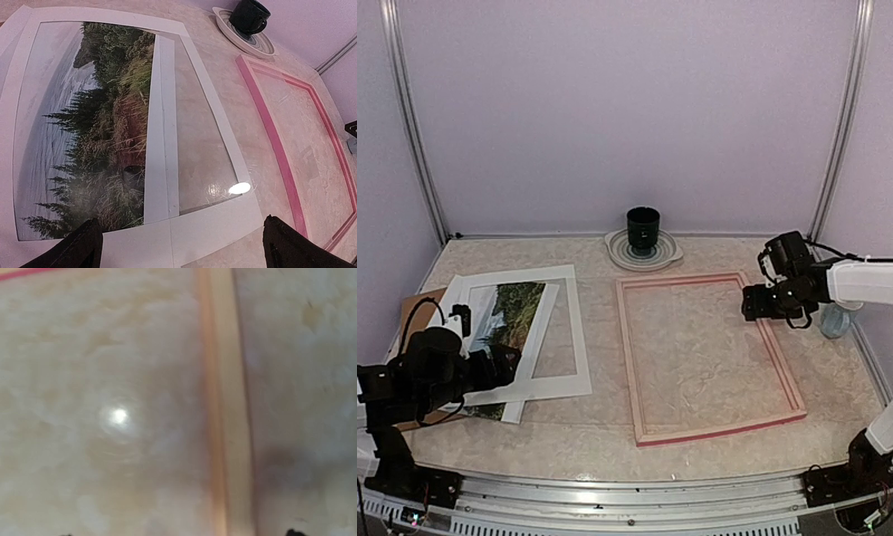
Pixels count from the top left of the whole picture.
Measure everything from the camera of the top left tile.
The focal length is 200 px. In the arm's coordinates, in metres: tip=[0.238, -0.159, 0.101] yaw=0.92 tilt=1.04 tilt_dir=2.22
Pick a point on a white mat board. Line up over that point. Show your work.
White mat board: at (214, 223)
Going straight down, the gripper lands at: (141, 233)
Error right in the picture ≈ 0.084 m
Error up in the picture ≈ 0.012 m
Picture right, in the arm's axes = (cos(yaw), sin(yaw)) = (cos(0.92), sin(0.92)) = (0.606, 0.796)
Picture up, in the arm's axes = (-sin(yaw), cos(yaw)) = (-0.796, 0.606)
Move = error right × picture right + error up × picture up = 0.084 × (0.606, 0.796) + 0.012 × (-0.796, 0.606) = (0.041, 0.074) m
Target = tip + move = (0.238, -0.159) + (0.041, 0.074) = (0.279, -0.085) m
Length of the move = √(0.041² + 0.074²) = 0.085 m
Already lined up (within 0.02 m)? 0.085 ≥ 0.02, so no
